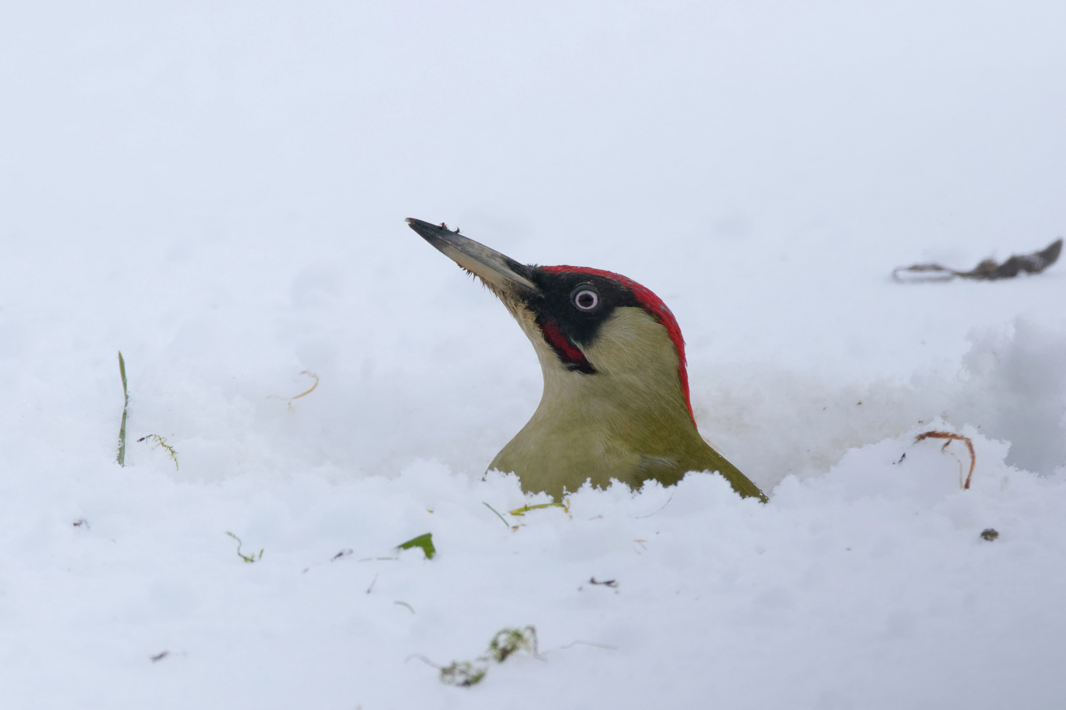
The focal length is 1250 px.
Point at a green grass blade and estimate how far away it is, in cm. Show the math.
Position in the image: (123, 411)
Opposite edges: (121, 351), (123, 465)
Span in pixels = √((123 − 121)² + (465 − 351)²) = 114 px
Physical span ≈ 3.7 cm
Depth = focal length × physical span ÷ span in pixels = 1250 × 3.7 ÷ 114 = 40.6 cm
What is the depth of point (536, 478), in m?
0.39
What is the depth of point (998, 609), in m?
0.27
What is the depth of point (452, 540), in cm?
30.0
